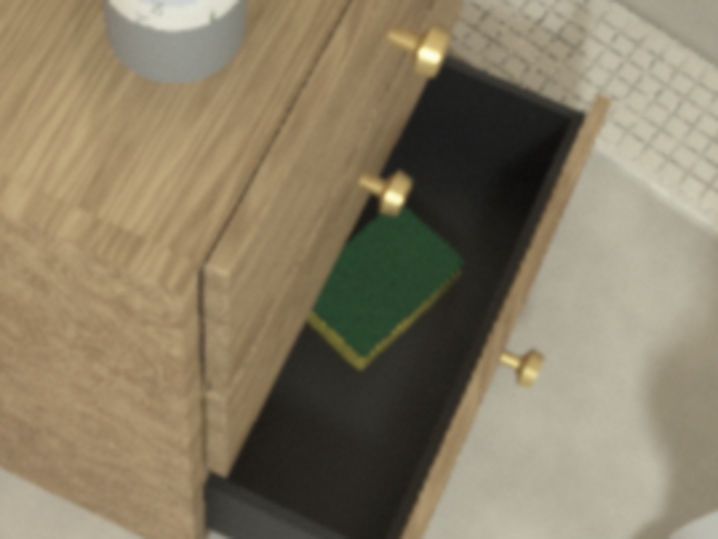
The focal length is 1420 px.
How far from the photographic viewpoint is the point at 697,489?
1050 mm

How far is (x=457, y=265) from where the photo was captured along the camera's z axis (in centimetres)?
105.2

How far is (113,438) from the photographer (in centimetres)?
79.3

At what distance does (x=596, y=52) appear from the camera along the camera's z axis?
117.6 centimetres

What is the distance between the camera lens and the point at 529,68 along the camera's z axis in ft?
3.832

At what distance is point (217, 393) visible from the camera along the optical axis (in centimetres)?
71.6

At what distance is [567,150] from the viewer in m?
1.006

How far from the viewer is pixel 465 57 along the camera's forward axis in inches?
45.96

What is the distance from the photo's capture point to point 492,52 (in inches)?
45.97
